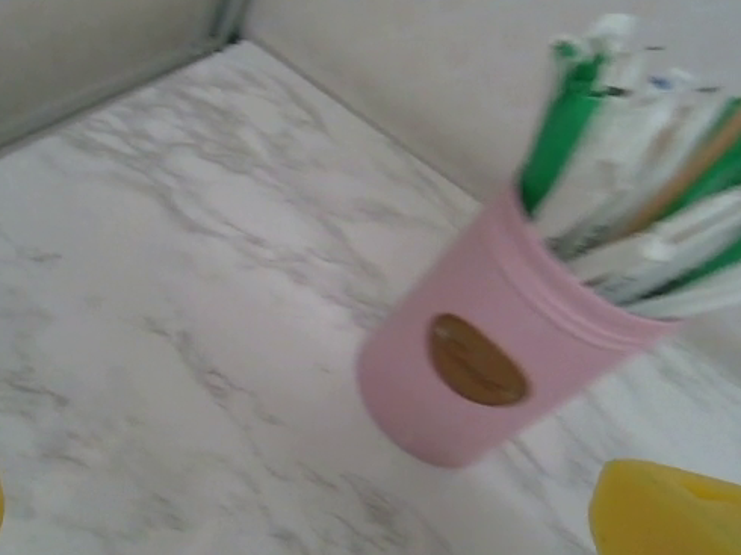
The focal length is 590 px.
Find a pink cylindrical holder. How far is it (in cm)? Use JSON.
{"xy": [492, 374], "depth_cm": 28.7}
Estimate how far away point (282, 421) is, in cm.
33.3
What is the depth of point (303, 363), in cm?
36.3
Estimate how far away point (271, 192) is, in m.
0.450
